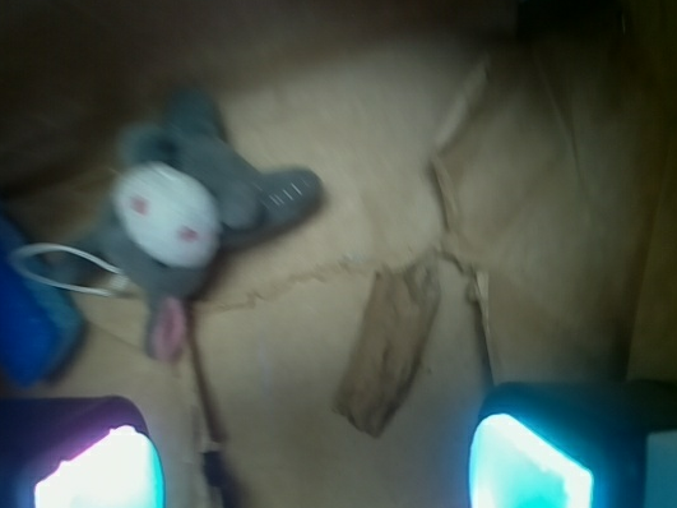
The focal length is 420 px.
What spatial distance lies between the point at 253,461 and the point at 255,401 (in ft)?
0.073

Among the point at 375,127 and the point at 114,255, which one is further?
the point at 375,127

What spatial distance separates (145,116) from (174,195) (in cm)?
5.4

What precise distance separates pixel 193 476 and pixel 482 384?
0.110 meters

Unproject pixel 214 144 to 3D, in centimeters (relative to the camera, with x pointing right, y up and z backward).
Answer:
(-3.9, 3.4, -13.0)

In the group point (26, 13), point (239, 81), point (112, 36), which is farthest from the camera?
point (239, 81)

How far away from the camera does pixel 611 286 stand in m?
0.152

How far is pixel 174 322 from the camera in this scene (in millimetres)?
133

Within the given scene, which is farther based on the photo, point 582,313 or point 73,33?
point 582,313

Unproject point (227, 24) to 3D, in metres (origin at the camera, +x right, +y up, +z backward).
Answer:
(-0.035, 0.074, -0.134)

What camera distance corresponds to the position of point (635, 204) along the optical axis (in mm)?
145

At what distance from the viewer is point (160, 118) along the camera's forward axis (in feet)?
0.475

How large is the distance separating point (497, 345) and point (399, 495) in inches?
2.55

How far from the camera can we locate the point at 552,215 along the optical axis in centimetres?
15.3

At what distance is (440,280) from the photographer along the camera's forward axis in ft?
0.497

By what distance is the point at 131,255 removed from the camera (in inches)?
4.53

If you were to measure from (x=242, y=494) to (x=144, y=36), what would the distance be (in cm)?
16.0

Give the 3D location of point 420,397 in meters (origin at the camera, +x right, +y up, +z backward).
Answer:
(0.029, -0.051, -0.150)

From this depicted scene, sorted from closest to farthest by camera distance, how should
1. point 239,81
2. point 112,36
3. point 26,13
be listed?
1. point 26,13
2. point 112,36
3. point 239,81

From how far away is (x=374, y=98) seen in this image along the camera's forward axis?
153 millimetres

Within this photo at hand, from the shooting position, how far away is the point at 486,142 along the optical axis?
0.490ft

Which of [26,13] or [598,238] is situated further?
[598,238]

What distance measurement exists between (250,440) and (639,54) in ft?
0.581
